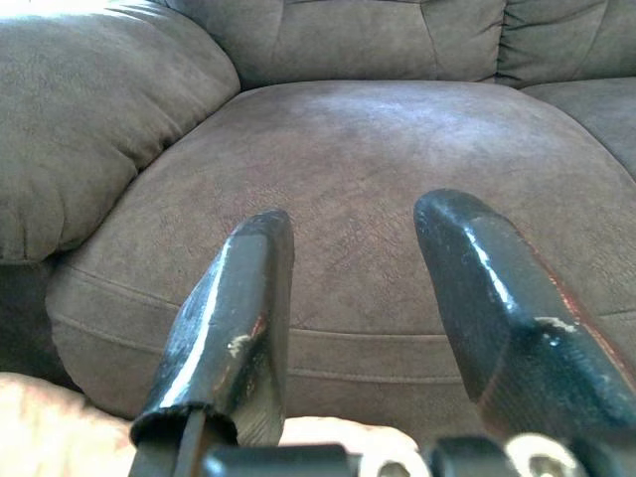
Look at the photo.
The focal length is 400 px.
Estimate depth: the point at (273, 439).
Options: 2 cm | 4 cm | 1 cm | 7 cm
7 cm
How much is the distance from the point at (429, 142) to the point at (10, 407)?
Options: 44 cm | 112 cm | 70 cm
44 cm
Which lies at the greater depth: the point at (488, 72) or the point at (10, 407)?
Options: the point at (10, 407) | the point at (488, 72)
the point at (488, 72)
